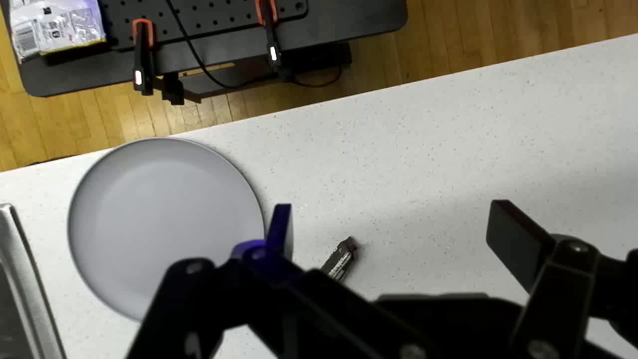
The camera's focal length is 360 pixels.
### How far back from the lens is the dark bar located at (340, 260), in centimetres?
48.8 cm.

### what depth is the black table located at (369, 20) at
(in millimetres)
Roughly 550 mm from the viewpoint.

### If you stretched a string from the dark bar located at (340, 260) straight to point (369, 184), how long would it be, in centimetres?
approx 11.1 cm

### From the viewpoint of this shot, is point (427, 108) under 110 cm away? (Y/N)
Y

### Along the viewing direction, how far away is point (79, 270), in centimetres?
The camera is 49.5 cm from point (79, 270).

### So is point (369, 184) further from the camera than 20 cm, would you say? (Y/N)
Y

